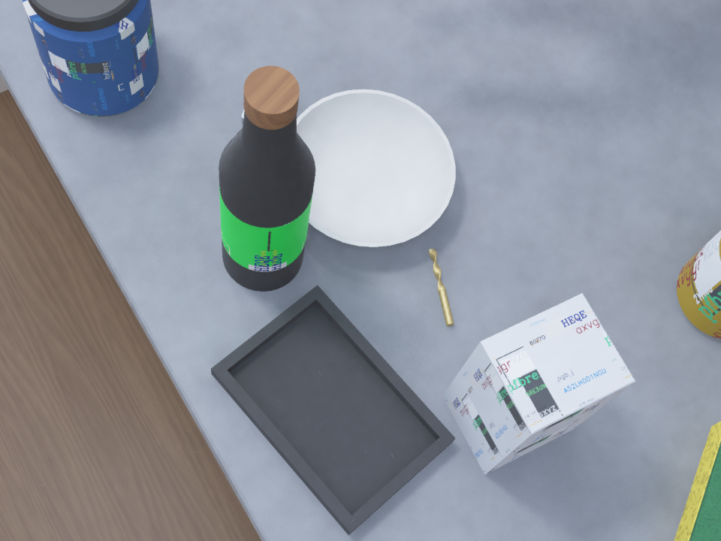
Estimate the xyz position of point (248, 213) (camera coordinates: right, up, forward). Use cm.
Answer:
(-6.9, 3.5, 64.3)

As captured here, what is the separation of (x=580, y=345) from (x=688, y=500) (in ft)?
0.596

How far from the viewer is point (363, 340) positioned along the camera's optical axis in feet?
2.442

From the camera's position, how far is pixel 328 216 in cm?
78.4

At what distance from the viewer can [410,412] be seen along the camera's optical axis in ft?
2.427

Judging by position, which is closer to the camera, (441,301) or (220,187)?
(220,187)

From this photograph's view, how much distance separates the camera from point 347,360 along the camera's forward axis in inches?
29.49

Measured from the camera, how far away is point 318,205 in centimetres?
78.6

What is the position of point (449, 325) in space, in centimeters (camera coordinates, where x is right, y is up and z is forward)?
(6.5, -4.1, 76.8)

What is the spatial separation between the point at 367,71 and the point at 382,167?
8.9 centimetres

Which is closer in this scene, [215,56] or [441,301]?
[441,301]

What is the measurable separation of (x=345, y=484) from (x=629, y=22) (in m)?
0.463

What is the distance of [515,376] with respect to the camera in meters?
0.624

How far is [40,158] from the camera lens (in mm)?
1639

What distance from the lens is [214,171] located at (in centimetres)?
79.6

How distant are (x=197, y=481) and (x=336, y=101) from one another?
2.739 ft

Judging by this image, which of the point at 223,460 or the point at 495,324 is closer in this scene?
the point at 223,460
